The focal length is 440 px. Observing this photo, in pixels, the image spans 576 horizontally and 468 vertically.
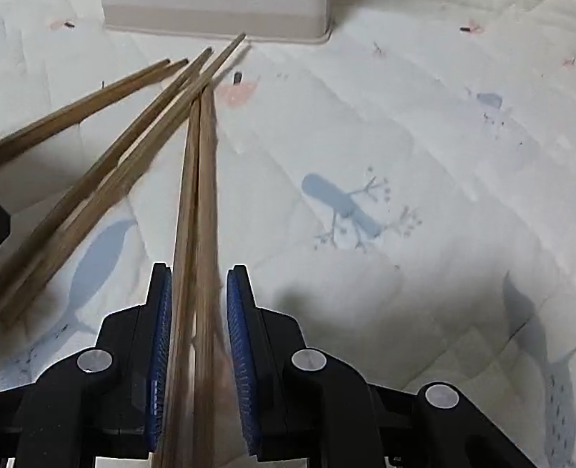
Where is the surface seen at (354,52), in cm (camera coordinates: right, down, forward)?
(5.2, -12.7, 29.6)

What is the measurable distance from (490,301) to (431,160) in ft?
0.284

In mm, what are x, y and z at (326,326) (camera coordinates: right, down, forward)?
(16, 36, 168)

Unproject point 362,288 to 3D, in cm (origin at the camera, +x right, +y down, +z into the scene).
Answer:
(3.1, 2.3, 17.9)

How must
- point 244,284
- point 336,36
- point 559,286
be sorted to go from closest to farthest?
point 244,284, point 559,286, point 336,36

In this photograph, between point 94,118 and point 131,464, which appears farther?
point 94,118

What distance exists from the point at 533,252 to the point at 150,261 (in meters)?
0.179

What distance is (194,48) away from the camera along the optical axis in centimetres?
29.4

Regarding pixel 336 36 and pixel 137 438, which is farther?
pixel 336 36

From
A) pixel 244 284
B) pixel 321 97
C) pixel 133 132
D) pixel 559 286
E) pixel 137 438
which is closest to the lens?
pixel 137 438

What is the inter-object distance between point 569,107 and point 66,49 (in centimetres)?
39.4

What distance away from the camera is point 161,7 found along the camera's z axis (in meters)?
0.292

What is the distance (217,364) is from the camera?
0.156 metres

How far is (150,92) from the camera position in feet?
0.855

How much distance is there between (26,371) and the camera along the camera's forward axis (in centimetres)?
14.6

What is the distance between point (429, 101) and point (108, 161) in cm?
19.6

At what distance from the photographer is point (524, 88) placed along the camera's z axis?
27.9cm

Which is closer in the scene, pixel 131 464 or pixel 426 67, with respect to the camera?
pixel 131 464

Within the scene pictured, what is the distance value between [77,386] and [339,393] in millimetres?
46

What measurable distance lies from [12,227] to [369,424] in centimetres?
19.5

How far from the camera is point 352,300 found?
0.576ft

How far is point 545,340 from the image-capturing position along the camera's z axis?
0.163 m

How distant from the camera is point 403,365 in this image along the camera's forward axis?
0.159 metres
